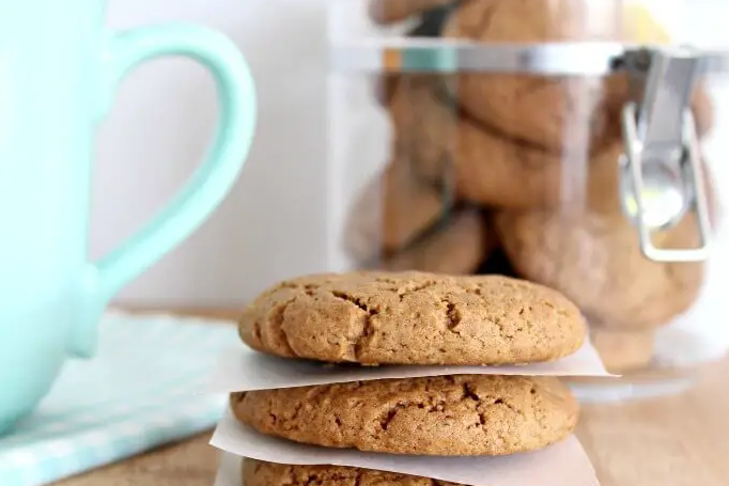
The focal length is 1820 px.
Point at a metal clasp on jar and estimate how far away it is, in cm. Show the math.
Location: (664, 152)
Edge pixels: (657, 49), (670, 261)
Size in pixels = sqrt((670 - 657)^2 + (261 - 49)^2) = 212 px
True size ≈ 5.6 cm
Depth = focal length * true size / size in pixels = 1820 * 5.6 / 212 = 48.1 cm
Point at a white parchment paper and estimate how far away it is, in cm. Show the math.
Location: (313, 373)
Edge pixels: (214, 373), (602, 366)
Size in pixels = sqrt((602 - 214)^2 + (373 - 366)^2) = 388 px
True size ≈ 8.4 cm
Depth = focal length * true size / size in pixels = 1820 * 8.4 / 388 = 39.4 cm
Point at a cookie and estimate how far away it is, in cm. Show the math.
Location: (417, 416)
Edge pixels: (234, 412), (577, 416)
Size in pixels = sqrt((577 - 234)^2 + (416 - 412)^2) = 343 px
True size ≈ 7.1 cm
Depth = focal length * true size / size in pixels = 1820 * 7.1 / 343 = 37.7 cm
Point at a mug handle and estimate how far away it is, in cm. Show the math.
Location: (197, 184)
Edge pixels: (91, 354), (216, 33)
Size in pixels = sqrt((216 - 91)^2 + (354 - 33)^2) = 344 px
True size ≈ 8.3 cm
Depth = focal length * true size / size in pixels = 1820 * 8.3 / 344 = 43.9 cm
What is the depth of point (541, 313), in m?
0.38
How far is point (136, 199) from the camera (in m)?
0.63
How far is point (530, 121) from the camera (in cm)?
48.2
